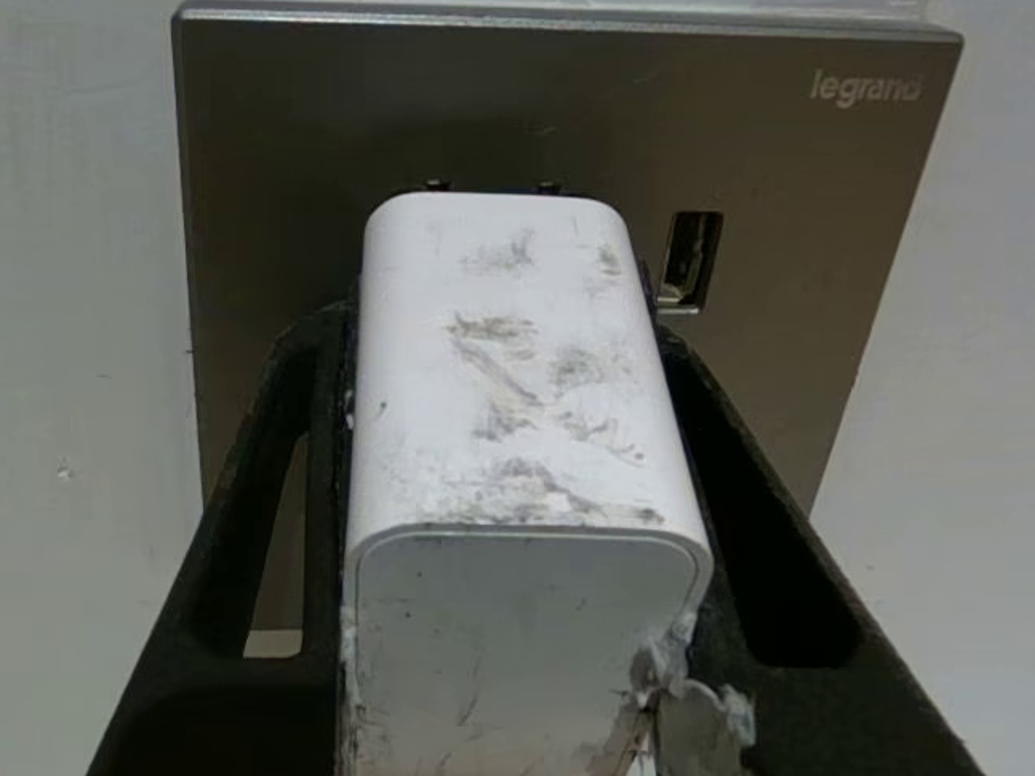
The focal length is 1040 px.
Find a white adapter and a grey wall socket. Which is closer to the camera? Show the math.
White adapter: pixel (519, 477), depth ≈ 8.7 cm
Grey wall socket: pixel (567, 124), depth ≈ 12.1 cm
Comparison: 8.7 < 12.1
Answer: white adapter
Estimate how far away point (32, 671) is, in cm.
17.9
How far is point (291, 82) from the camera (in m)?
0.117
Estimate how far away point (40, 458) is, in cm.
15.5
